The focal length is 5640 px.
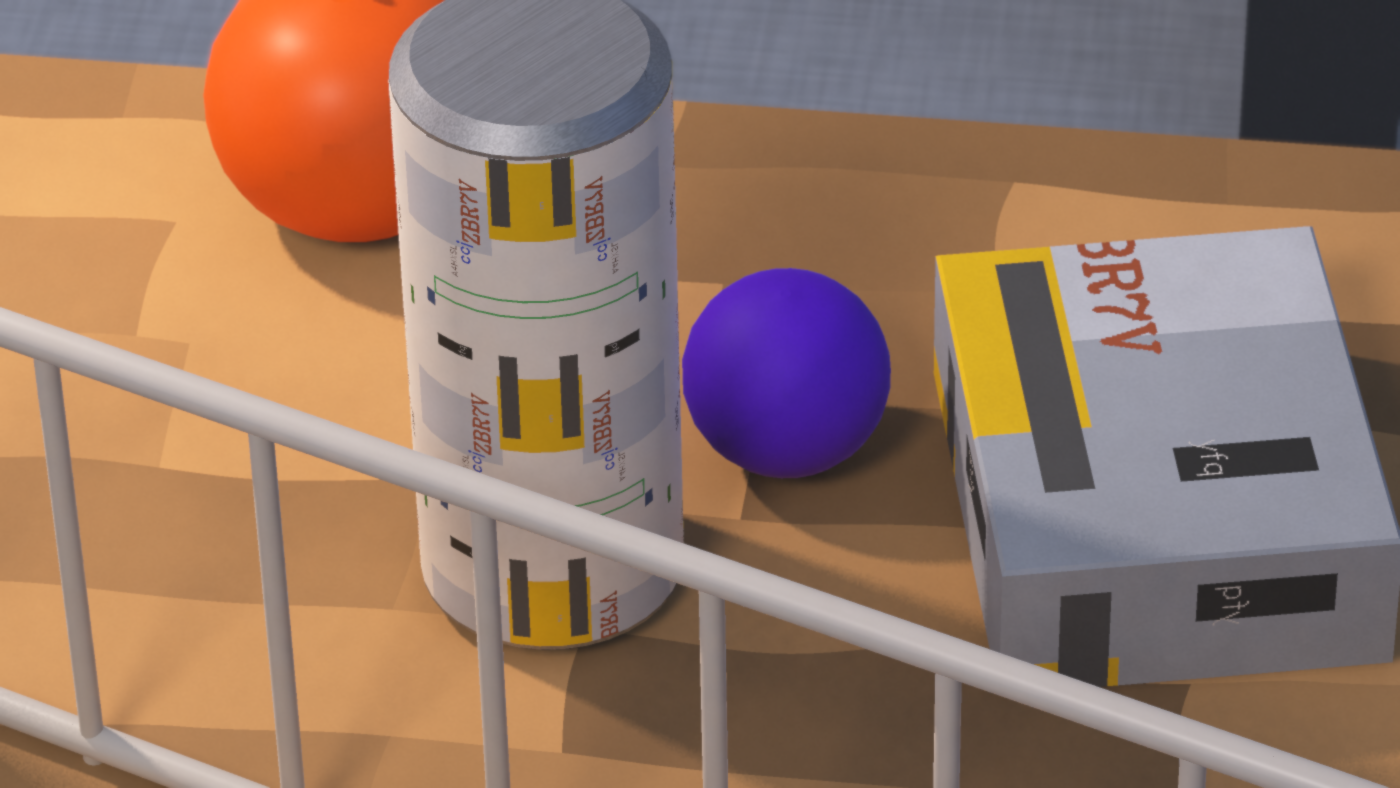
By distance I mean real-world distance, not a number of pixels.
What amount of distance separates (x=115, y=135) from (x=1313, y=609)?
11.99 inches

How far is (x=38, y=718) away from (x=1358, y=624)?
25.9cm

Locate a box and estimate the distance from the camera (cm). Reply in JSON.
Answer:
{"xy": [1165, 458], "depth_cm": 111.3}

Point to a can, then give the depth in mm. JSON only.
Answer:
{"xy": [541, 294], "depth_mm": 1056}

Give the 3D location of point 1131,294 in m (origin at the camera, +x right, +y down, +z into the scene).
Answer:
(0.088, -0.020, 1.150)

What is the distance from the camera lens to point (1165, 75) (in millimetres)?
2586

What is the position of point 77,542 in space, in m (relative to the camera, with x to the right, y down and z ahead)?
(-0.117, 0.028, 1.063)

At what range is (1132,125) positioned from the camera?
8.395 ft

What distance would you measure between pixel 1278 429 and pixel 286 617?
207 millimetres

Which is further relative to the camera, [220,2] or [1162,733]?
[220,2]

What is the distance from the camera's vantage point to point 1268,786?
3.095 ft

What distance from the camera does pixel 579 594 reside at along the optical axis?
1109mm

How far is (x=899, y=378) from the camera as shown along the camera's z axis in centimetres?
118.3

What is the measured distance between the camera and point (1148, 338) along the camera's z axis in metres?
1.140

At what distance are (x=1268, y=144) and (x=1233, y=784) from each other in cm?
19.7

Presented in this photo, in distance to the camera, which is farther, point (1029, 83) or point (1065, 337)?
point (1029, 83)

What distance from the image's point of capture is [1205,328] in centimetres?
114.2

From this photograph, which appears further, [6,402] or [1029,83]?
[1029,83]

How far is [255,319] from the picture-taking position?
1.201 metres
